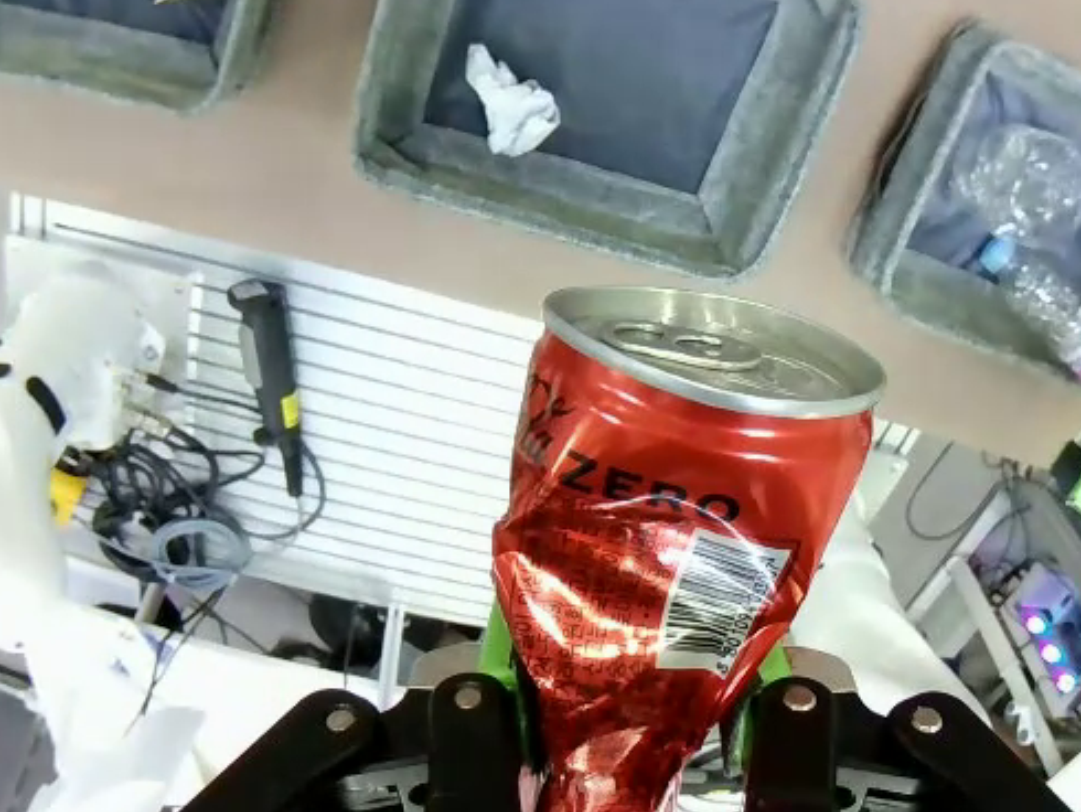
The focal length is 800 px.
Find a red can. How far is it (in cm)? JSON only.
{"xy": [669, 570], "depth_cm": 10.6}
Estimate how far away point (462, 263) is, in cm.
59.7
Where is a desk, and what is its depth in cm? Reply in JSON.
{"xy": [318, 239], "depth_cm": 56.5}
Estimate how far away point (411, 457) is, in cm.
85.6
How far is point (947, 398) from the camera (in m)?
0.664
